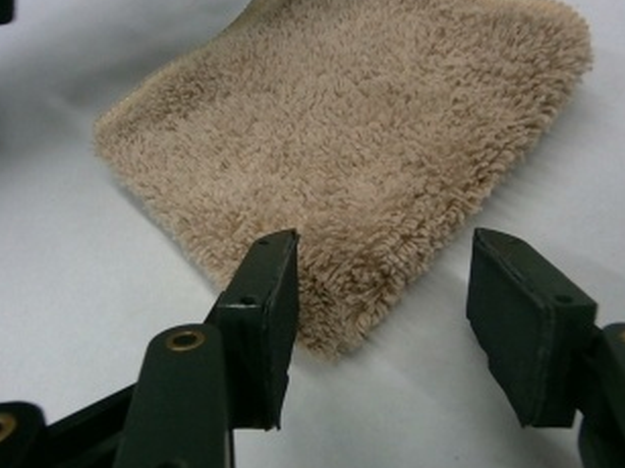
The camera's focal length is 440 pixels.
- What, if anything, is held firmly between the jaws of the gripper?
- Nothing; the jaws are open.
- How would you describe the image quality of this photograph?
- The image is somewhat soft and grainy, although the main subject remains clearly discernible.
- Please tell me the depth of point column 450, row 161 as seen from the camera.
- 4.3 inches.
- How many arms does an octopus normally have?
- Eight arms
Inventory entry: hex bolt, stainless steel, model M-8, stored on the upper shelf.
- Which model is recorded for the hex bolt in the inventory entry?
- The recorded model is M-8.
- In this photo, does the towel at column 363, row 123 lie less than 9 inches from the point the shot was taken from? Reply YES or NO.
- YES.
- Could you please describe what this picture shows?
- The picture shows a fluffy tan cloth lying on a white surface, with the two dark jaws of an open gripper in the foreground.
- From where this photo was taken, how far away is point column 176, row 314?
- 5.6 inches.
- How much more distant than point column 357, row 257 is point column 452, row 64?
- 1.2 inches.
